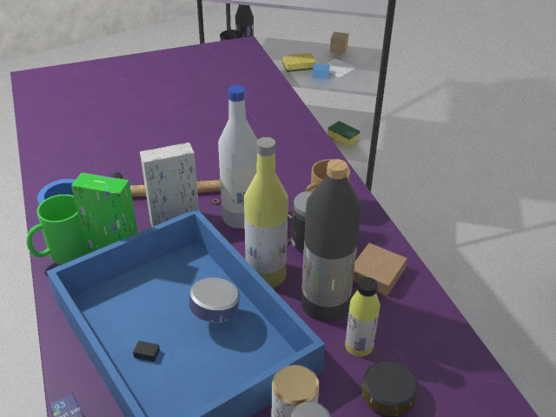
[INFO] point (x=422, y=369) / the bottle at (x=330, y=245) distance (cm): 26.3
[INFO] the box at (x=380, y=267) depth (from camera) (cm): 122.9
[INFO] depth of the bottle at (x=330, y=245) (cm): 104.4
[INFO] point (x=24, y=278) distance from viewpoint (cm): 250.1
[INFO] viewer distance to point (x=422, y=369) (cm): 108.8
